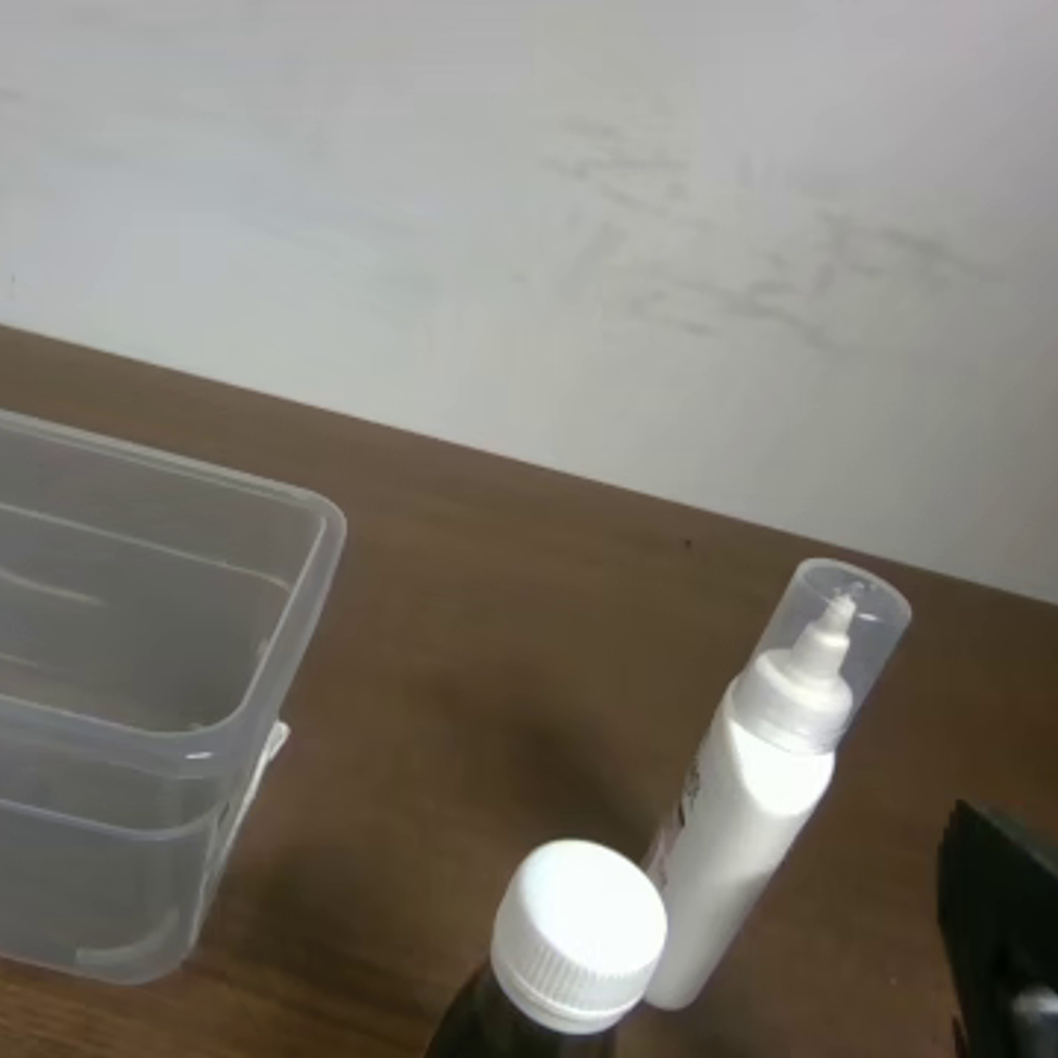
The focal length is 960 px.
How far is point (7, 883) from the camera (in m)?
0.238
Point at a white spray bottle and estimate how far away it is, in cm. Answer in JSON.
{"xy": [756, 783], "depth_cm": 24.1}
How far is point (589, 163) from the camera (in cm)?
53.9
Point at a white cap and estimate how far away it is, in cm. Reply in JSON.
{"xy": [580, 924], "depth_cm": 16.7}
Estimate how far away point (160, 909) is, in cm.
24.0
